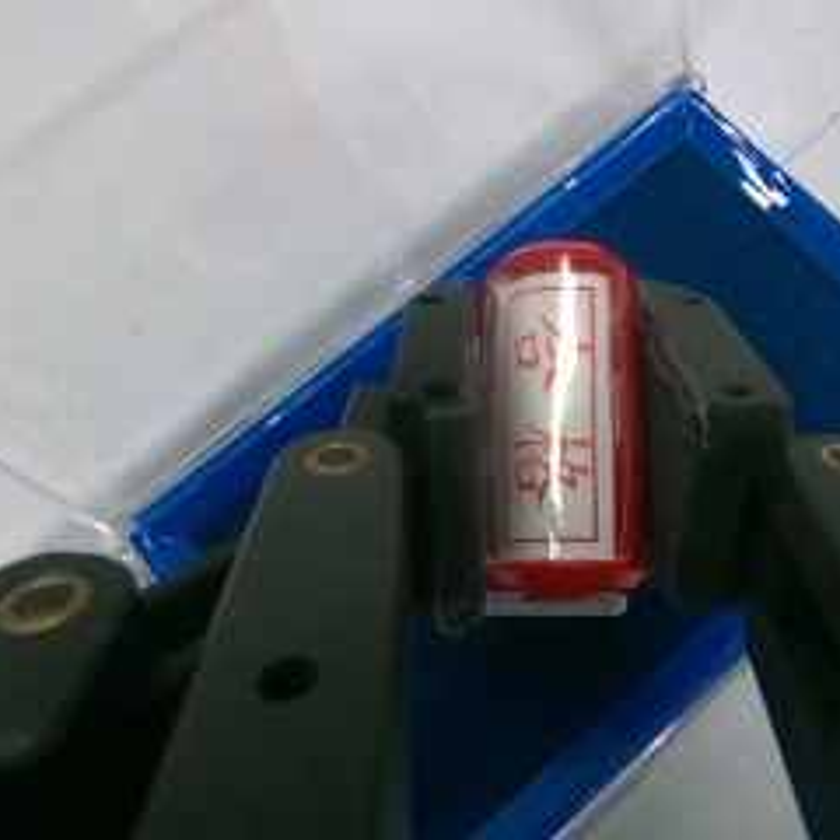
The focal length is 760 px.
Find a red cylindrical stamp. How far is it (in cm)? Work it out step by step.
Position in the image: (558, 344)
Edges: (557, 242), (566, 599)
Size in the image = √((566 − 557)² + (599 − 242)²) = 357 px
Actual size ≈ 4.8 cm
Depth = focal length × actual size / size in the image = 760 × 4.8 / 357 = 10.2 cm
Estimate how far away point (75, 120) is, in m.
0.168
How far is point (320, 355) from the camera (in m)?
0.151
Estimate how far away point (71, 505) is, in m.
0.145
